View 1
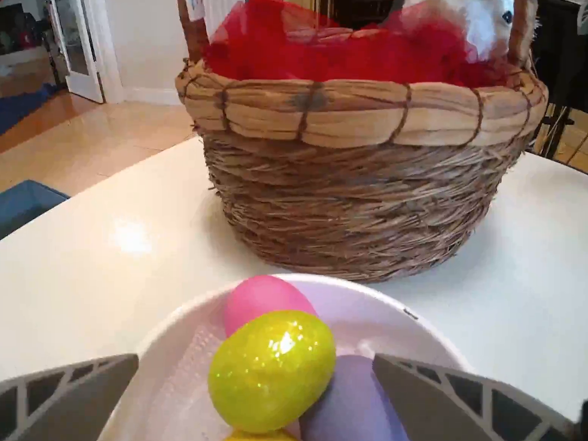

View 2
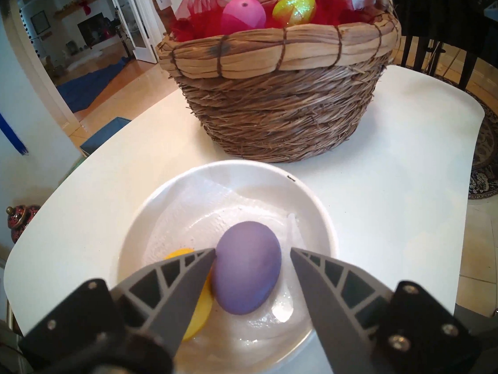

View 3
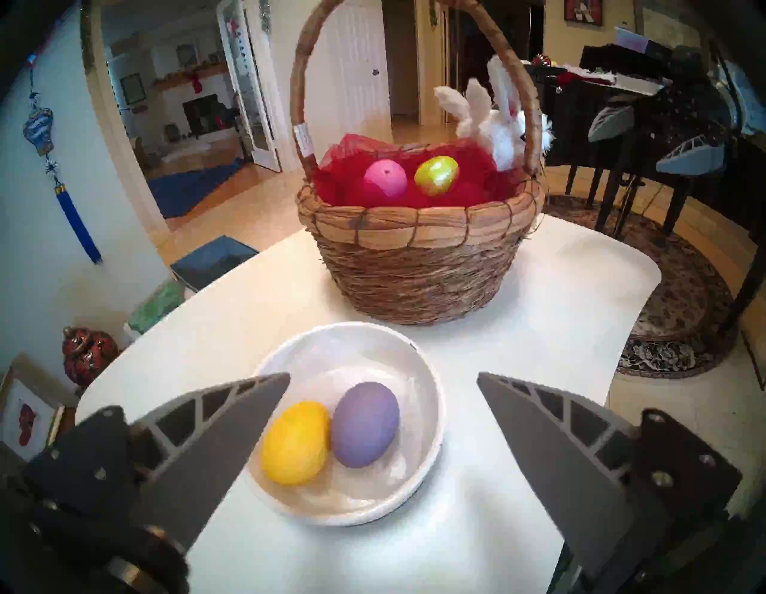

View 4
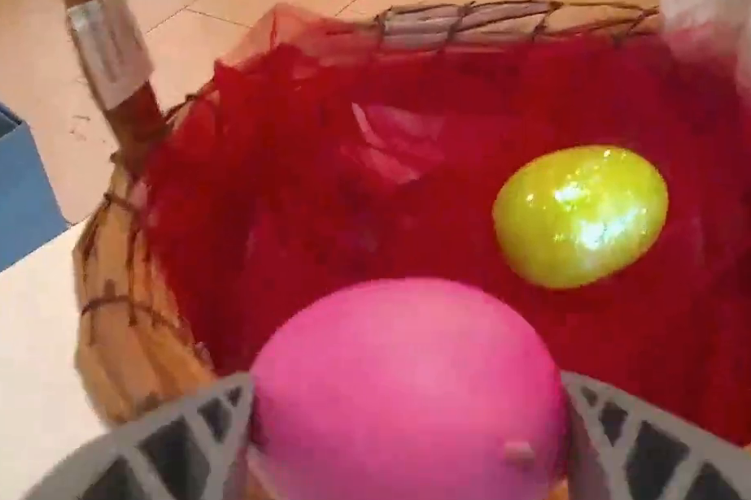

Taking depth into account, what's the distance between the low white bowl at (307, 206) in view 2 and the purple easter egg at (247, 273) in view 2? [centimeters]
6.0
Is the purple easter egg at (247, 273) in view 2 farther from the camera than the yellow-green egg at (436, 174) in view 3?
no
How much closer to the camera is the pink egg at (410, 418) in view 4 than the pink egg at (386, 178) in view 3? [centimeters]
13.5
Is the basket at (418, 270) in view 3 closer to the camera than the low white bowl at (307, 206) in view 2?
no
